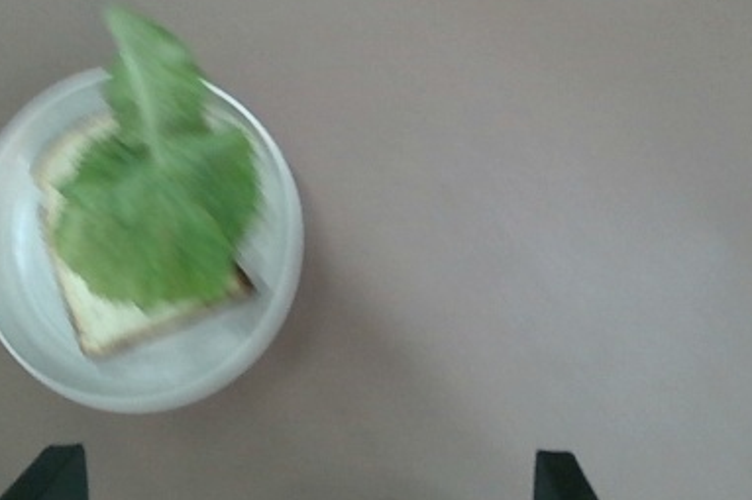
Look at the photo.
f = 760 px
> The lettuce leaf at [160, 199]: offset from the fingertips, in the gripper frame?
Left: 10.2 centimetres, up: 2.7 centimetres, forward: 26.2 centimetres.
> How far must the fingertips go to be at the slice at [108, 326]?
About 31.8 centimetres.
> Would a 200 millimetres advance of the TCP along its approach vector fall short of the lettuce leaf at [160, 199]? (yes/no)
Yes.
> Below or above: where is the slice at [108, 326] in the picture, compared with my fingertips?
Above.
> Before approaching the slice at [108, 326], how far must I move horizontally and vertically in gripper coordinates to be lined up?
Left: 14.0 centimetres, down: 5.2 centimetres.
